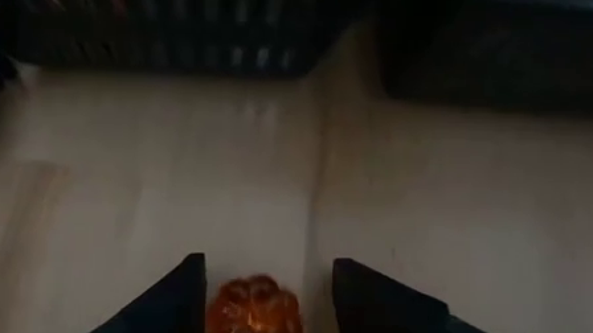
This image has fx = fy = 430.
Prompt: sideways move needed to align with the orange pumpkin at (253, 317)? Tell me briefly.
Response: From here, 0.3 in to the left.

